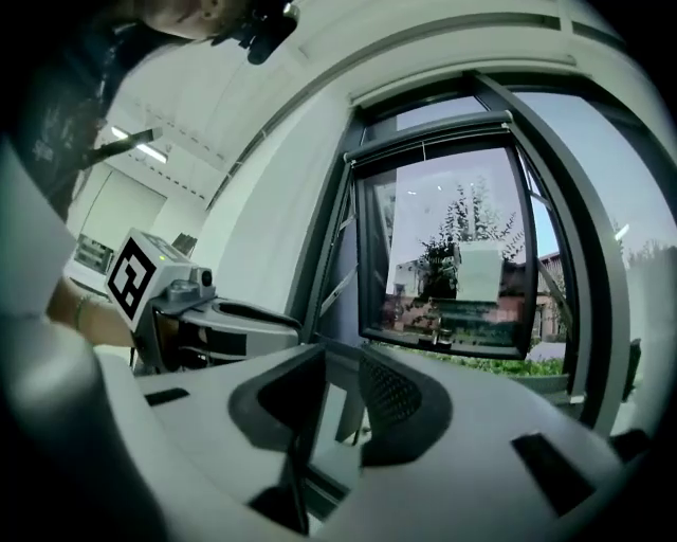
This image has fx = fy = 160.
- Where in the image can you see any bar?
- <433, 146>
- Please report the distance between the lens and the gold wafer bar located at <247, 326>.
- No gold wafer bar in view, so I can't say.
